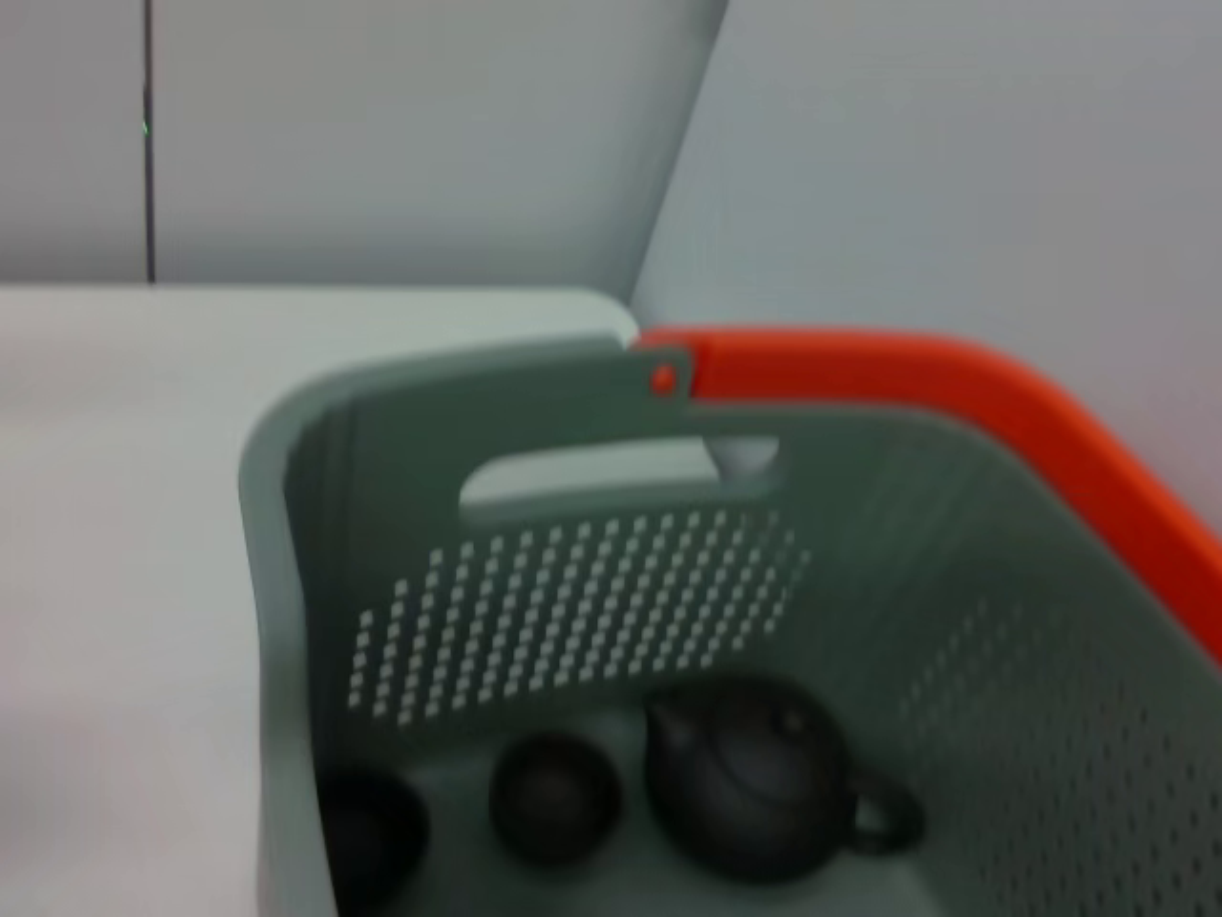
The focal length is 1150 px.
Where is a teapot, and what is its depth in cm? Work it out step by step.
Pixel: (757, 788)
Edge pixels: (752, 677), (803, 873)
Apparent size = √((803 − 752)² + (873 − 677)²) = 203 px
True size ≈ 7.1 cm
Distance = focal length × true size / apparent size = 1150 × 7.1 / 203 = 40.2 cm
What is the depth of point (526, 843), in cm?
40.2
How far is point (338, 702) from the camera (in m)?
0.372
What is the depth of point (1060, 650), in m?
0.378
